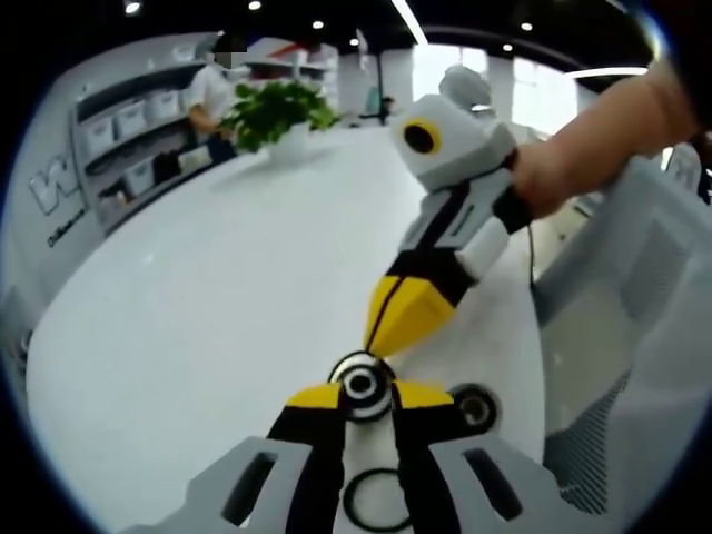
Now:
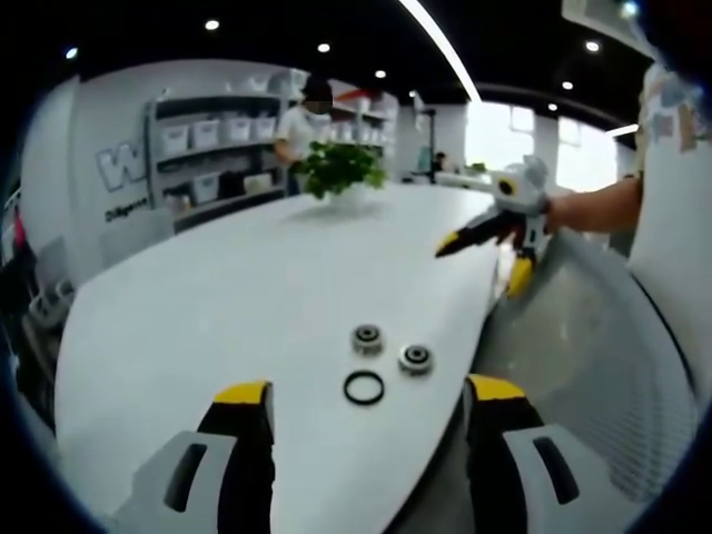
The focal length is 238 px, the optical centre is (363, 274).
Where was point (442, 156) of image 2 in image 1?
[389, 101]
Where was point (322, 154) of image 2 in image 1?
[251, 99]
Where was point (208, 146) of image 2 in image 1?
[135, 131]
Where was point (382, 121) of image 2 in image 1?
[322, 72]
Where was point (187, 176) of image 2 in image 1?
[119, 170]
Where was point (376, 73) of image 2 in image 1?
[313, 25]
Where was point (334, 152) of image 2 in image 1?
[266, 93]
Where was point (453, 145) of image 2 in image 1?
[400, 89]
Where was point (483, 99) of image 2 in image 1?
[430, 41]
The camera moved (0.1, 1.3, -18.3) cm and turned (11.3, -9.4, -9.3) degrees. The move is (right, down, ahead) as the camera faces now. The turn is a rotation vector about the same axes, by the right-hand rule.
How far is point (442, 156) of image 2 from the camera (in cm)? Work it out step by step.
Same point in image 1: (389, 101)
Lens distortion: too large to triangulate
Depth ≈ 407.7 cm
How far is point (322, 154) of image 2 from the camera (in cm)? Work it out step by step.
Same point in image 1: (251, 99)
Lens distortion: too large to triangulate
Depth ≈ 84.3 cm
